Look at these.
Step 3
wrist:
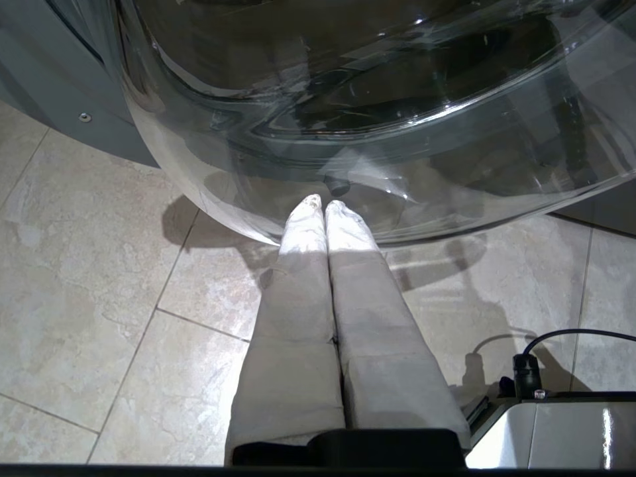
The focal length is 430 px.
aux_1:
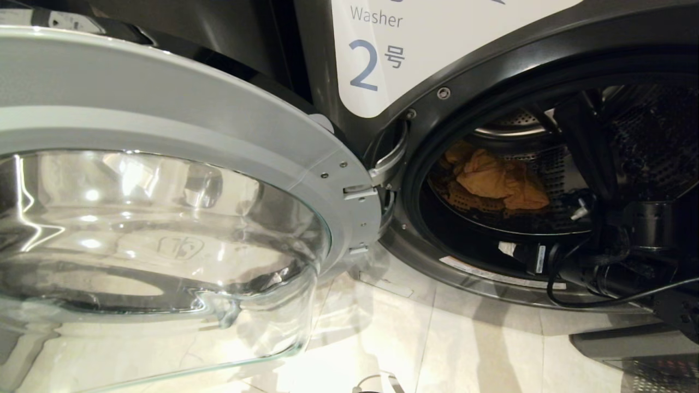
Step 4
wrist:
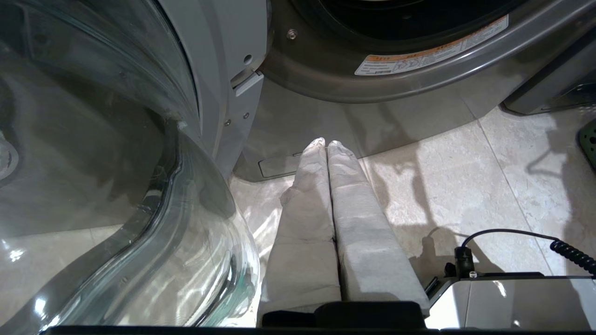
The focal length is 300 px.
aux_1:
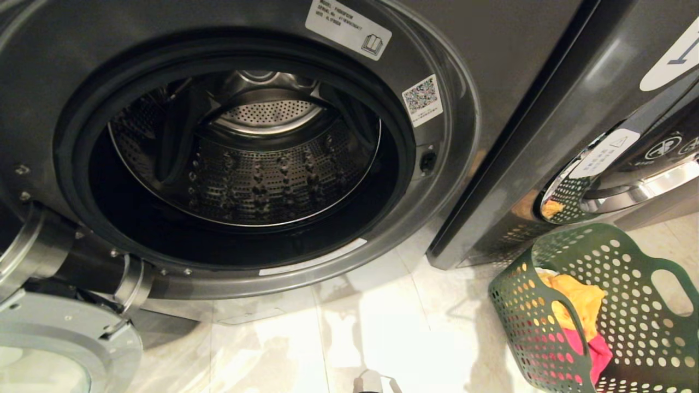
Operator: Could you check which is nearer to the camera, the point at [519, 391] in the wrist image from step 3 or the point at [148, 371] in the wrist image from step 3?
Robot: Weighing the point at [519, 391] in the wrist image from step 3 against the point at [148, 371] in the wrist image from step 3 for camera distance, the nearer is the point at [519, 391] in the wrist image from step 3.
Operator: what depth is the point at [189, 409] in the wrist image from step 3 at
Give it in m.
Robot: The range from the camera to the point at [189, 409] in the wrist image from step 3 is 0.650 metres.
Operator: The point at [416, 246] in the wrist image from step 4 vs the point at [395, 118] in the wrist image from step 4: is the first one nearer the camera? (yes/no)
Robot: No
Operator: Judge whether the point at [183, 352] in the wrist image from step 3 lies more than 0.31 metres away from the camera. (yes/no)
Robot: Yes
